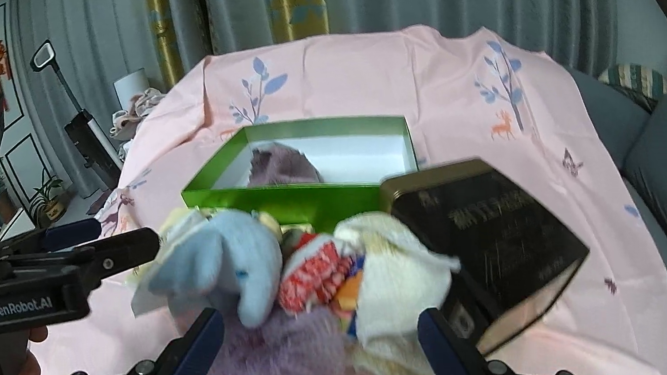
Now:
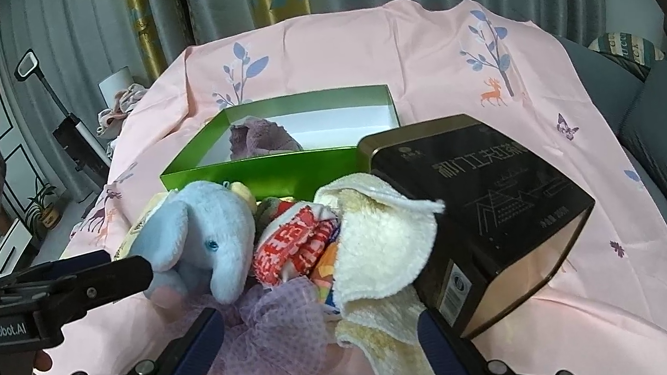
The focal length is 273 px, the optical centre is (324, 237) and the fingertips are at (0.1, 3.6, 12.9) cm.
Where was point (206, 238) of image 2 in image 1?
[238, 268]
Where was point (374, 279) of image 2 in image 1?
[392, 317]
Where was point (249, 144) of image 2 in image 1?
[270, 169]
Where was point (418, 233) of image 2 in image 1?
[434, 282]
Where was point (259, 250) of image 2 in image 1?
[285, 280]
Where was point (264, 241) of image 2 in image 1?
[290, 272]
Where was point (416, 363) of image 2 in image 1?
out of view
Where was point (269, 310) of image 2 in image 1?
[293, 336]
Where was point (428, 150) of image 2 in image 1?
[444, 197]
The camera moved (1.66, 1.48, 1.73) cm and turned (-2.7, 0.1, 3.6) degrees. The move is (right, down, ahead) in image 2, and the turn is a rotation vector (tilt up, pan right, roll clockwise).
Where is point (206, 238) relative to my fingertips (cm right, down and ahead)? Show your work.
Match in image 1: (238, 268)
Lens distortion: too large to triangulate
Depth by eye ≈ 16.0 cm
Right of the camera ≈ -7.4 cm
Down from the camera ≈ 0.0 cm
Offset = (right, down, depth) − fingertips = (-7.4, 0.0, 16.0) − (0.1, 3.6, 12.9) = (-7.5, -3.6, 3.1) cm
If I closed now, would that point be between the fingertips? no
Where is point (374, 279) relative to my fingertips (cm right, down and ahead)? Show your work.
Match in image 1: (392, 317)
Lens distortion: too large to triangulate
Depth by eye ≈ 13.2 cm
Right of the camera = (x − centre x) × depth ÷ focal length = (374 − 324) × 13.2 ÷ 273 = 2.4 cm
Down from the camera = (y − centre y) × depth ÷ focal length = (279 − 237) × 13.2 ÷ 273 = 2.0 cm
Offset = (right, down, depth) − fingertips = (2.4, 2.0, 13.2) − (0.1, 3.6, 12.9) = (2.3, -1.6, 0.3) cm
If I closed now, would that point be between the fingertips? maybe
